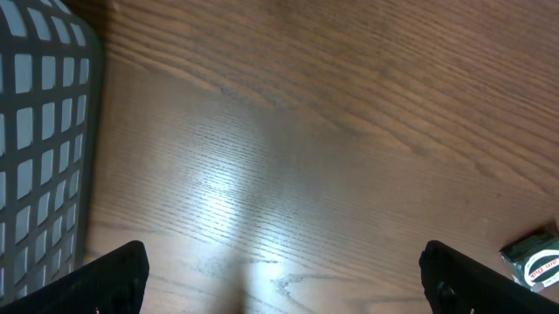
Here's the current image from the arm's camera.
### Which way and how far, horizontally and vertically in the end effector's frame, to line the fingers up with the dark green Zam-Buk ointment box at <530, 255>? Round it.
right: 30 cm / down: 19 cm

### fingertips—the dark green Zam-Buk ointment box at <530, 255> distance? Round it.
40 cm

